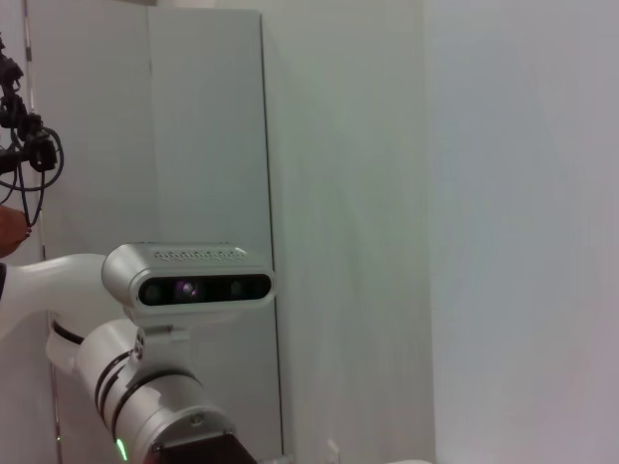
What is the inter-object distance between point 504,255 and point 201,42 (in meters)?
1.388

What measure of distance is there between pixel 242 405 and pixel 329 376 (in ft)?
1.834

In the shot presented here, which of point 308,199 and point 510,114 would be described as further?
point 308,199

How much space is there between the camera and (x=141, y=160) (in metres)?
1.828

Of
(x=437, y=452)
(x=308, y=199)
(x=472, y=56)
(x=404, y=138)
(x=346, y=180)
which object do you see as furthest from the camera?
(x=308, y=199)

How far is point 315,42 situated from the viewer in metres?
1.492

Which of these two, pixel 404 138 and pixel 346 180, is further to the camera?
pixel 346 180

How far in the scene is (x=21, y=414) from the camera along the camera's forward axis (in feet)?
5.684

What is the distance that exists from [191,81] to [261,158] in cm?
31.3

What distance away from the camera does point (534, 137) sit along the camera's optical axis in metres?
0.624

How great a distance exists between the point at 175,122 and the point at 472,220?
4.239 ft

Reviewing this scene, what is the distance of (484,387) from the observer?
74.4cm

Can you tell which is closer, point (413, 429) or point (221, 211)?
point (413, 429)

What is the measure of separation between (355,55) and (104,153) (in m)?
0.877

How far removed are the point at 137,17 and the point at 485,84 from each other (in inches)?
53.17

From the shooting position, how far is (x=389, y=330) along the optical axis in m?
1.207

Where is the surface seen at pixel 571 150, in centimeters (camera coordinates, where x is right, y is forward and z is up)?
(25.0, 57.6, 7.7)

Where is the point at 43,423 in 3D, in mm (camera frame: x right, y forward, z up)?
(-763, 1756, -550)

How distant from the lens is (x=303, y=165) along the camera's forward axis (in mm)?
1652

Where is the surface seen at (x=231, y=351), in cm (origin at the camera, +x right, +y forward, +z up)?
(-25.7, 199.1, -39.5)

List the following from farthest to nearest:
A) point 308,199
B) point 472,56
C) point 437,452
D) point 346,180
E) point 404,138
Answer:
point 308,199, point 346,180, point 404,138, point 437,452, point 472,56

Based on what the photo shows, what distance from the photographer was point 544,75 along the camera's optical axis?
0.605m

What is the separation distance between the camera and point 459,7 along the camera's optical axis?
73.9cm
